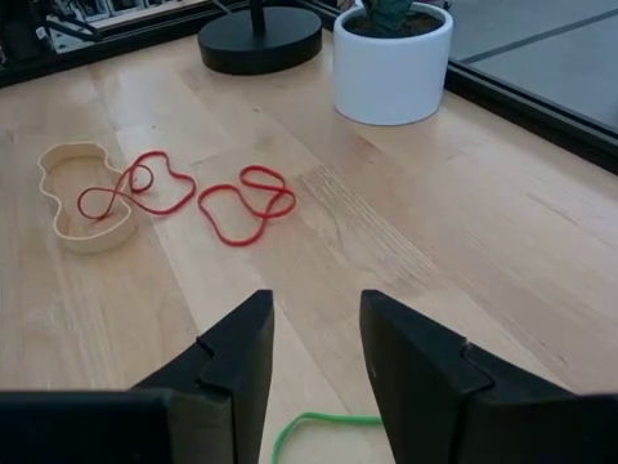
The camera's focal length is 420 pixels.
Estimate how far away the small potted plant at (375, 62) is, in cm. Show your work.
True size ≈ 9.3 cm
Edges: (334, 62), (447, 62)
Size in the image = 447 - 334 = 113 px
Distance from the camera = focal length · true size / size in the image = 420 · 9.3 / 113 = 34.6 cm
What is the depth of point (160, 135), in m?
0.393
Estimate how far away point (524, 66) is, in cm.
217.2
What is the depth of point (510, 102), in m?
0.344
